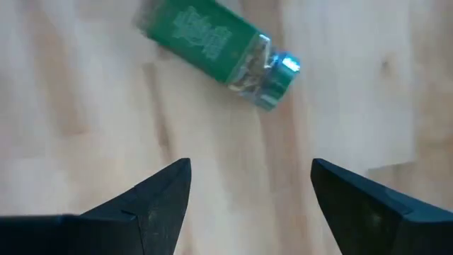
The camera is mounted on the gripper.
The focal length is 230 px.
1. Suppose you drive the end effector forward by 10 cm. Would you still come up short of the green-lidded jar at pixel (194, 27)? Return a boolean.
False
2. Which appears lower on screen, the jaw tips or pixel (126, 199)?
Pixel (126, 199)
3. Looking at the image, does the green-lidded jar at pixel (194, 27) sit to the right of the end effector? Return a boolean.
False
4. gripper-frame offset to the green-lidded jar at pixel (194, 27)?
Left by 3.3 cm, up by 6.5 cm, forward by 6.1 cm
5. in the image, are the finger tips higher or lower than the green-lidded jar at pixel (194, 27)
Lower
